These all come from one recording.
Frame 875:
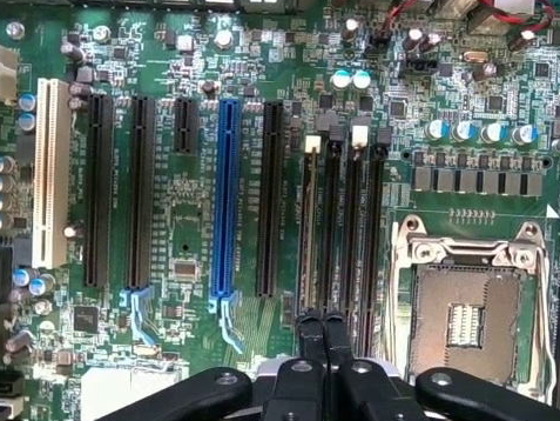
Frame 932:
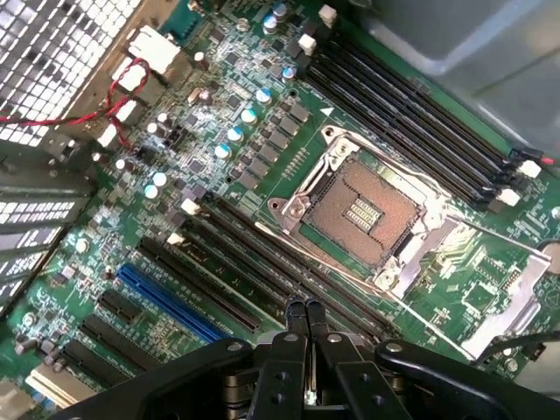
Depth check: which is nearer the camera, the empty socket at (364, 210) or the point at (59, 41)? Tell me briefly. The nearer one is the point at (59, 41).
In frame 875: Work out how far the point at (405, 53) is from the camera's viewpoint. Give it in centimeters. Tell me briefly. It's roughly 21.3 cm from the lens.
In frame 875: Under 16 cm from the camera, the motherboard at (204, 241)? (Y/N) N
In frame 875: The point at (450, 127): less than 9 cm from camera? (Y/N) N
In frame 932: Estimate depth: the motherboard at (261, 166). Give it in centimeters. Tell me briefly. 20.7 cm or so.
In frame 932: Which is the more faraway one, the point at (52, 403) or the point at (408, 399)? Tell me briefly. The point at (52, 403) sits farther back.
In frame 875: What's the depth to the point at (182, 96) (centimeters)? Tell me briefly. Depth: 21.8 cm.
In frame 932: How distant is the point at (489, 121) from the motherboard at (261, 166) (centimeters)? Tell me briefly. Looks like 14.1 cm.
